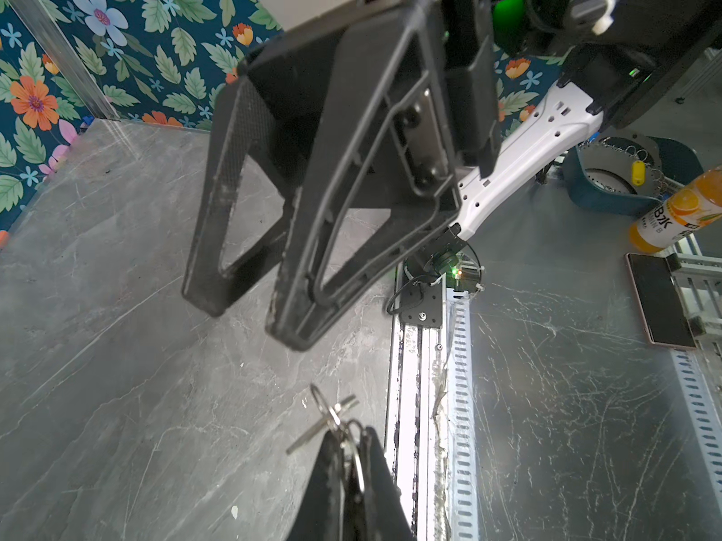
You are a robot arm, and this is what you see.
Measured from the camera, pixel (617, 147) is six hundred fifty-one millimetres away.
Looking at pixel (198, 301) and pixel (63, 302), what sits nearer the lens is pixel (198, 301).
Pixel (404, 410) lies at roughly four hundred fifty-two millimetres from the camera.
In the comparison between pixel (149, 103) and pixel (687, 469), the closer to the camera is pixel (687, 469).
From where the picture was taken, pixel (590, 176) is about six hundred fifty-one millimetres away.
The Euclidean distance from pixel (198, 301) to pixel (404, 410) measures four hundred fifteen millimetres.
